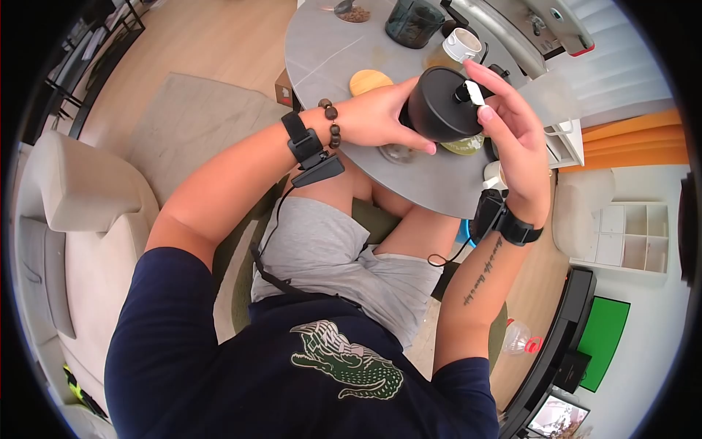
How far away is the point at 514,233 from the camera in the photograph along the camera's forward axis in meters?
0.234

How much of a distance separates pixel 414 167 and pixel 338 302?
31.2cm

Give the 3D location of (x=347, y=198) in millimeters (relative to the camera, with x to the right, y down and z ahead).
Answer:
(-16, -77, 547)

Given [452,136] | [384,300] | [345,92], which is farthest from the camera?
[384,300]

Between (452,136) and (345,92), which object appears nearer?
(452,136)

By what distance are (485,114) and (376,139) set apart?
13.3 cm

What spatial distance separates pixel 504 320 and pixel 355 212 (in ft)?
1.761

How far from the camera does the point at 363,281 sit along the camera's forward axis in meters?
0.517

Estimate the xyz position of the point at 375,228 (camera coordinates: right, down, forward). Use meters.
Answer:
(0.064, -0.004, 0.650)

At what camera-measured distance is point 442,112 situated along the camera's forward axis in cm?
19.7

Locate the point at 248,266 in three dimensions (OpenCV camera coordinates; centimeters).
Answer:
(-28.6, 9.9, 56.0)

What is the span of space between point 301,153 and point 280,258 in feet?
0.970

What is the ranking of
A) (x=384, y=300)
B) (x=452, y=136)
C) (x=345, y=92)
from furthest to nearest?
(x=384, y=300)
(x=345, y=92)
(x=452, y=136)

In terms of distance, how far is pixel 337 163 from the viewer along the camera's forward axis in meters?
0.280

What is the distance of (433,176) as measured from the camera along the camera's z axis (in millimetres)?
382

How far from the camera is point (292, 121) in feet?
0.768

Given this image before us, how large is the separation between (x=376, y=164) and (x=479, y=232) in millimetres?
197

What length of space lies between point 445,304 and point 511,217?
19.8cm

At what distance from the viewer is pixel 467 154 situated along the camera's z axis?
1.231 ft

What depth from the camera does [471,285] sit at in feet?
0.999

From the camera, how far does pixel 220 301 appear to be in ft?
2.807
